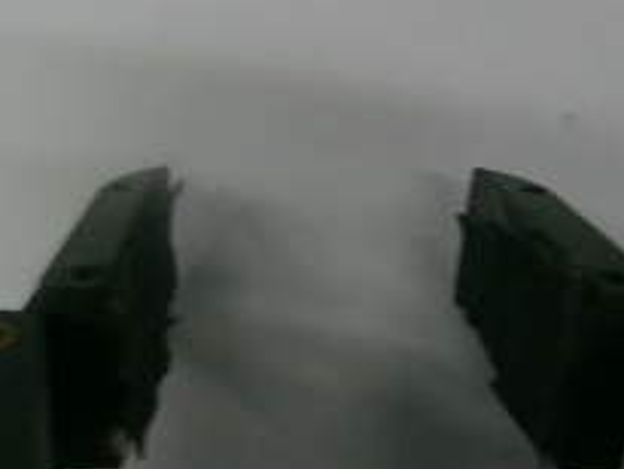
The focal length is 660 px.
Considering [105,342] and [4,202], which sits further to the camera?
[4,202]

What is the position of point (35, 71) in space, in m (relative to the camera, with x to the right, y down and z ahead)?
(-0.065, -0.038, 0.148)

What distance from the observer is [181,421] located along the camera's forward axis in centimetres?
13.0

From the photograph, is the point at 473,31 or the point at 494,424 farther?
the point at 473,31

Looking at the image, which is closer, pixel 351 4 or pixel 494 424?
pixel 494 424

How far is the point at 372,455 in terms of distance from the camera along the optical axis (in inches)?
5.08

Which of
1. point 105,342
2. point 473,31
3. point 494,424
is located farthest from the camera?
point 473,31

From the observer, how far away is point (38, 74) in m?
0.15

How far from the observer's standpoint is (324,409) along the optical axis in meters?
0.13

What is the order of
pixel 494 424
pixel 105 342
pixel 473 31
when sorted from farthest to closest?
pixel 473 31 > pixel 494 424 > pixel 105 342

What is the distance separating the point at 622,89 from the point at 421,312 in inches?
2.68

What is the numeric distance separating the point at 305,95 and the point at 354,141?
0.01m

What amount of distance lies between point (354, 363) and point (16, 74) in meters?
0.10

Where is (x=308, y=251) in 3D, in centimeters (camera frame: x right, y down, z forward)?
(-0.1, 0.3, 14.0)

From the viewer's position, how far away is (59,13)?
153 millimetres

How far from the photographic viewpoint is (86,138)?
0.14 meters

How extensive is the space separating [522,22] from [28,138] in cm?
11.7

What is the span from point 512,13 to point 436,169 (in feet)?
0.14

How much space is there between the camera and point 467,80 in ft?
0.49

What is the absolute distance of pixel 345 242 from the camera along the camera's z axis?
140 mm

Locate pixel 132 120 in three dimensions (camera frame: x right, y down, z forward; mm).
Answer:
(-41, -26, 146)

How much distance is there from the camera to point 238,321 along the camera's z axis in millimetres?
135

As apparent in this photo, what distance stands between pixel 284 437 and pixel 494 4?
4.26 inches
